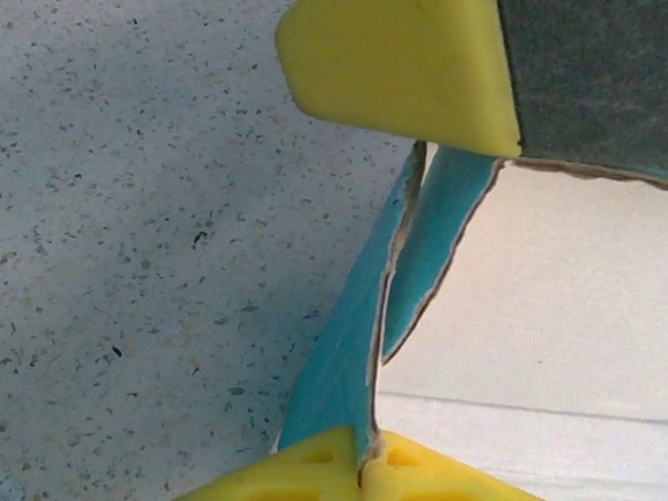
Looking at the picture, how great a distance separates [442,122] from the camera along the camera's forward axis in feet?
0.223

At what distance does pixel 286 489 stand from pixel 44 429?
0.434 ft

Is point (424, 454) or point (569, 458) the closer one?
point (424, 454)

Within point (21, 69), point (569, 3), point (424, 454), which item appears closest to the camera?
point (569, 3)

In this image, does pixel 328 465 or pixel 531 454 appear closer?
pixel 328 465

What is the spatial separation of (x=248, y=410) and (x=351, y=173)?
0.113m

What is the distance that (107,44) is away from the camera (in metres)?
0.238

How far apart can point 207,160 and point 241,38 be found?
0.242ft

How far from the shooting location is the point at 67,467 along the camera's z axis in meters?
0.164

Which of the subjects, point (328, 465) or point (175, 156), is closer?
point (328, 465)

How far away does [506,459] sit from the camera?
7.72 inches

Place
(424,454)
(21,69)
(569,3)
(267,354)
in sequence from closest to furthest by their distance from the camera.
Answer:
(569,3) < (424,454) < (267,354) < (21,69)

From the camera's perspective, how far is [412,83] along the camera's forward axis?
6.9cm

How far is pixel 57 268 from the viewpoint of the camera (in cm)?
19.0

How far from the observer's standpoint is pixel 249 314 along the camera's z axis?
0.199m

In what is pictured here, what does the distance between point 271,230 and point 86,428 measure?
97 mm

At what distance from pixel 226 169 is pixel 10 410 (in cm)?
11.7

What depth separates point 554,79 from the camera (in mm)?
61

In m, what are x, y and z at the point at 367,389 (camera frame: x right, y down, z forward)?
(0.005, 0.022, 0.083)

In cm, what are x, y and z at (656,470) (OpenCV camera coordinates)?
(13.2, 9.0, 20.7)

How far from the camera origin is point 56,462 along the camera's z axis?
6.45 inches

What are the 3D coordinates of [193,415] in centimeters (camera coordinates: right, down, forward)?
(-4.8, 5.6, 17.9)

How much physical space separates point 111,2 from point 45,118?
7.2 centimetres
